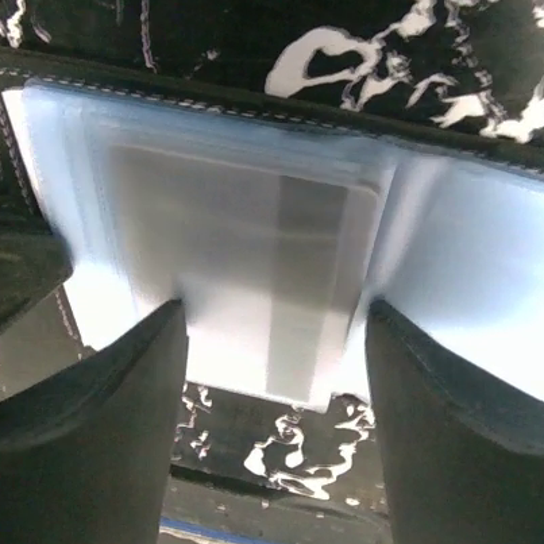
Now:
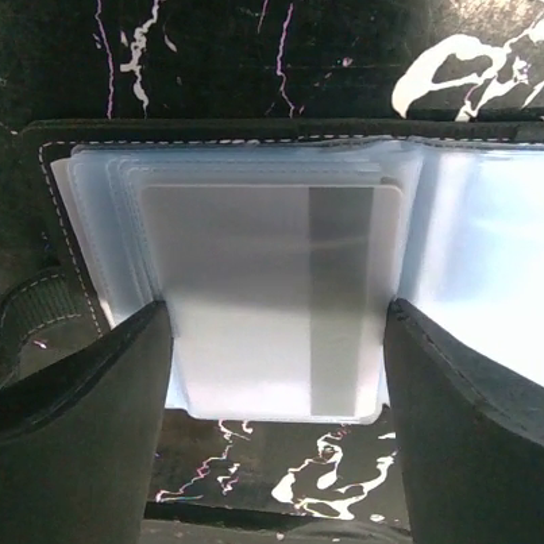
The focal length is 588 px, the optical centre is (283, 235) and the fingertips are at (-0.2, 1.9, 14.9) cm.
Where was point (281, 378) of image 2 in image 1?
[239, 355]
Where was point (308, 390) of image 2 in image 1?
[264, 371]
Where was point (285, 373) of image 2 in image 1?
[243, 351]
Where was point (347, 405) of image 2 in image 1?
[303, 391]
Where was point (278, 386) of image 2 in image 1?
[236, 363]
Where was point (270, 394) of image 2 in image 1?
[227, 369]
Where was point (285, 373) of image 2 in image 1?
[243, 351]
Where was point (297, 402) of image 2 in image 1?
[253, 380]
